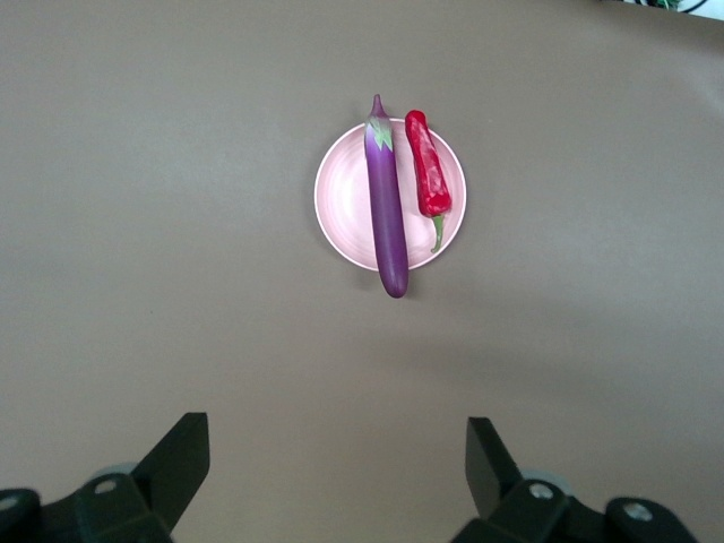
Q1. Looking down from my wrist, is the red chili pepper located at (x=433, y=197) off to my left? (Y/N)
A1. N

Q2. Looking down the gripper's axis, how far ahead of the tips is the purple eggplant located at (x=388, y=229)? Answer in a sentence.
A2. Measured along the approach axis, the fingertips are short of the purple eggplant located at (x=388, y=229) by 0.388 metres.

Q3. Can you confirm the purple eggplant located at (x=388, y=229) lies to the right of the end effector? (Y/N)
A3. Y

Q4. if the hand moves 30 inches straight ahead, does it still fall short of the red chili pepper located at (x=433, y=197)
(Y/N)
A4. N

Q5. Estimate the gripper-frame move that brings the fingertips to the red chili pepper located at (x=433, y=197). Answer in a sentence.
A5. The gripper should go 0.096 metres right, 0.127 metres up and 0.404 metres forward.

